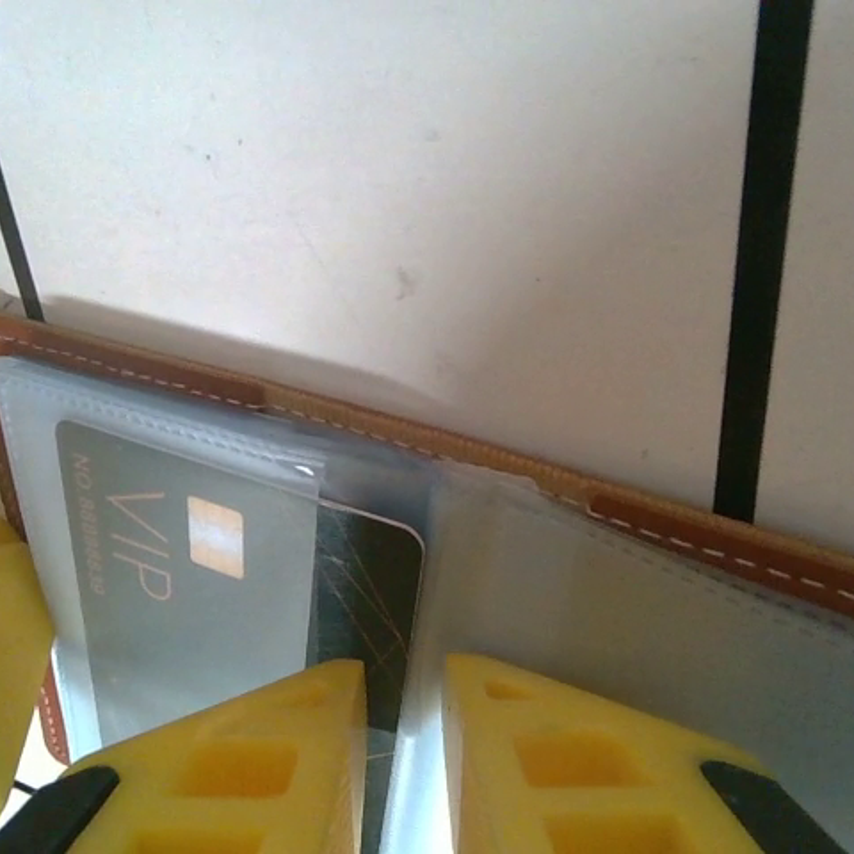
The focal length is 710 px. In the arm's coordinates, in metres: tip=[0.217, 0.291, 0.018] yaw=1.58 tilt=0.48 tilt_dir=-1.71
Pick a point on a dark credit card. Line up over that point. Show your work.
Dark credit card: pixel (362, 588)
Where the gripper would land: (404, 693)
Gap right in the image ≈ -0.005 m
Gap up in the image ≈ 0.016 m
Image right, in the arm's axes = (cos(yaw), sin(yaw)) = (cos(1.58), sin(1.58)) = (-0.009, 1.000)
Image up, in the arm's axes = (-sin(yaw), cos(yaw)) = (-1.000, -0.009)
Move = gap right × image right + gap up × image up = -0.005 × (-0.009, 1.000) + 0.016 × (-1.000, -0.009) = (-0.016, -0.005) m
New position = tip + move = (0.217, 0.291) + (-0.016, -0.005) = (0.201, 0.286) m
Length of the move = √((-0.016)² + (-0.005)²) = 0.017 m
Lined up to begin with (within 0.02 m)? 0.017 < 0.02, so yes
